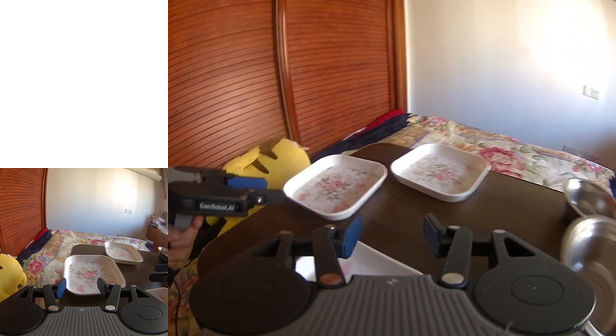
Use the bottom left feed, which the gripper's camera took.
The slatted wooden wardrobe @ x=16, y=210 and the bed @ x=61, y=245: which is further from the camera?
the bed
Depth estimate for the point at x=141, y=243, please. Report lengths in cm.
126.0cm
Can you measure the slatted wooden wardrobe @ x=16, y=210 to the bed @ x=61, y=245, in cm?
54.1cm
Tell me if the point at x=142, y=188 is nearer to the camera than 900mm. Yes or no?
no
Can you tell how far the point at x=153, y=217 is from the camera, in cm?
170.7cm
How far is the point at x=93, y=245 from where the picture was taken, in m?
0.423m
